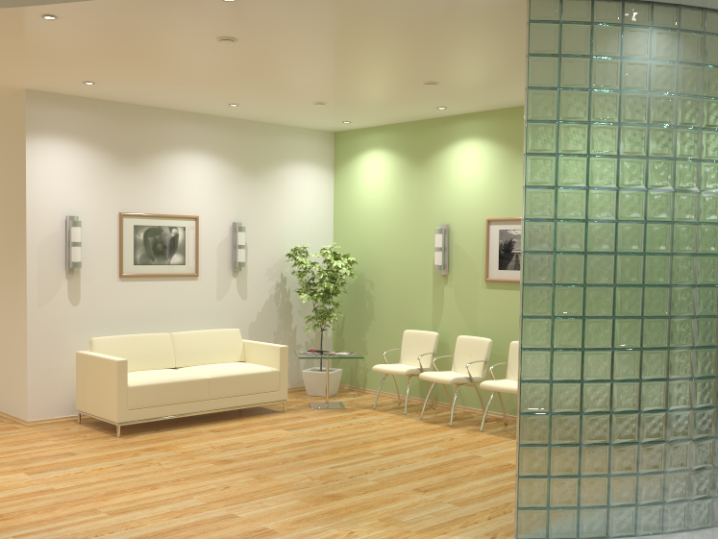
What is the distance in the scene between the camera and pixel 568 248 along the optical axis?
5282 millimetres

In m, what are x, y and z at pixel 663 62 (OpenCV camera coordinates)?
(1.89, -1.28, 5.38)

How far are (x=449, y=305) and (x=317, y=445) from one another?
273cm

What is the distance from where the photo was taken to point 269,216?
10.5m

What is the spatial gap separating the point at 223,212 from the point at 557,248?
18.2 feet

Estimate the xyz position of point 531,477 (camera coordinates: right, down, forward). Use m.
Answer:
(1.07, 1.30, 5.30)

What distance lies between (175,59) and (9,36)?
1291 millimetres

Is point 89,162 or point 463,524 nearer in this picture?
point 463,524

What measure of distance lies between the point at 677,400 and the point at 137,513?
11.9ft

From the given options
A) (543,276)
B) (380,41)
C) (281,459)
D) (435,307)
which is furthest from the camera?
(435,307)

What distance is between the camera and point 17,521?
5.48 metres

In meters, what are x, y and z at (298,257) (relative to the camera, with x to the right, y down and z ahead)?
(-0.74, -0.15, 10.39)

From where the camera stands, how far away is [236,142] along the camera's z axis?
10.1m

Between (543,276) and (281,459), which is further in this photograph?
(281,459)

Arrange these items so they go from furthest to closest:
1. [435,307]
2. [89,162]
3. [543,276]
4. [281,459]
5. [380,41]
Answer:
[435,307] → [89,162] → [281,459] → [380,41] → [543,276]

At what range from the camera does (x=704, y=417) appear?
219 inches

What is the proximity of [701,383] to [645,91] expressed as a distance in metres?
1.91

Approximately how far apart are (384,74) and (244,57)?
1313 millimetres

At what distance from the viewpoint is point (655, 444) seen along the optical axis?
5439 mm

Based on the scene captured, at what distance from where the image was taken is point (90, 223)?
8.87 m

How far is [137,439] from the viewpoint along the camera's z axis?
7921 mm

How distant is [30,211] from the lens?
8.43 metres

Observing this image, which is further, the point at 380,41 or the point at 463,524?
the point at 380,41
